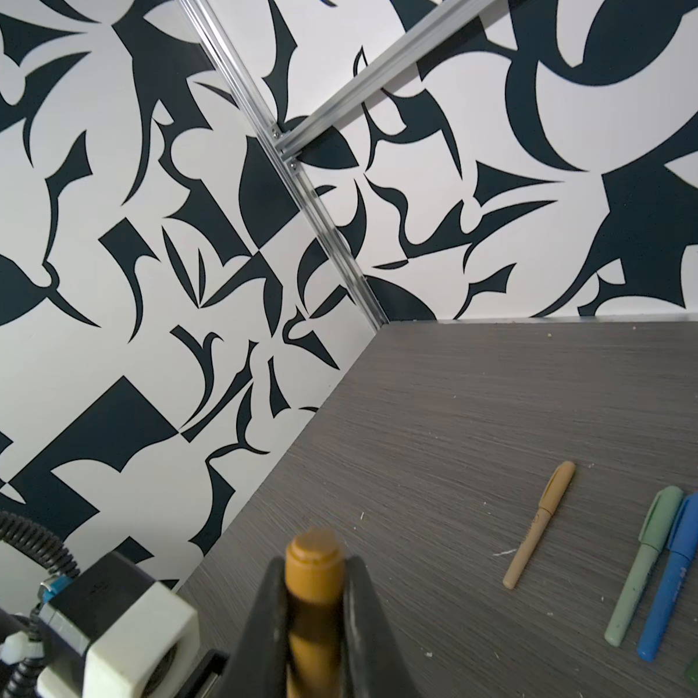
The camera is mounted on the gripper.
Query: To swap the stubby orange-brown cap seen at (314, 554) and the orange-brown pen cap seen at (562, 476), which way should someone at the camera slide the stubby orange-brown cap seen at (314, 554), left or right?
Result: right
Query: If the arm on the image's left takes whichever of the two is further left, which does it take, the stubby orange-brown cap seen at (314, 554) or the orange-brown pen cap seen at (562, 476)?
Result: the stubby orange-brown cap
